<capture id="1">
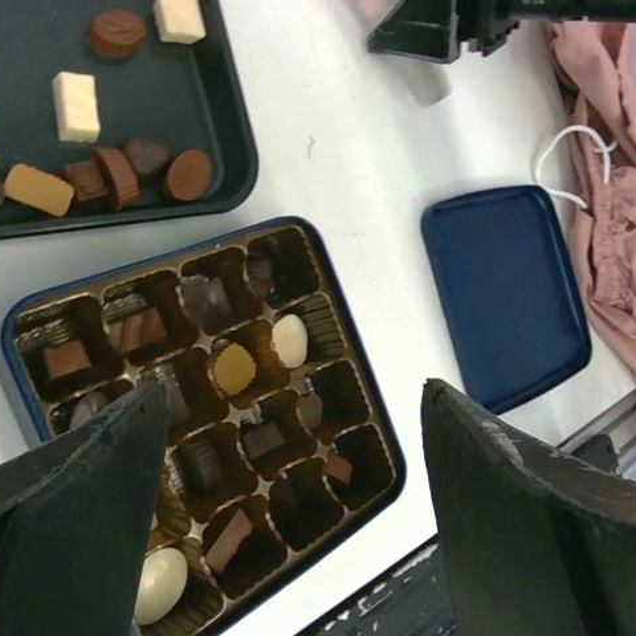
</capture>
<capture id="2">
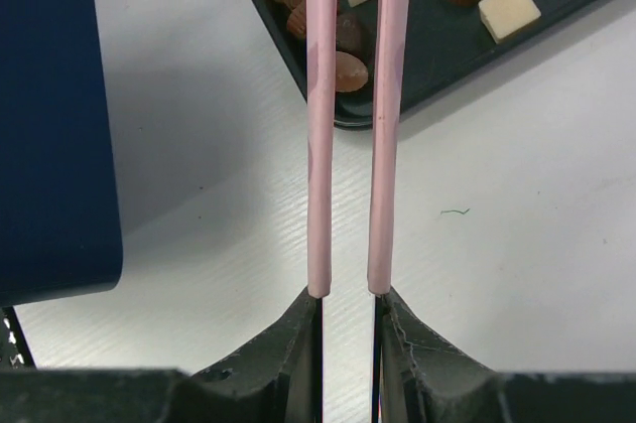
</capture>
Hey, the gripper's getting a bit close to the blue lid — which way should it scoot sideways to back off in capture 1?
Left

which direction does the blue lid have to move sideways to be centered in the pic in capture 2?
Right

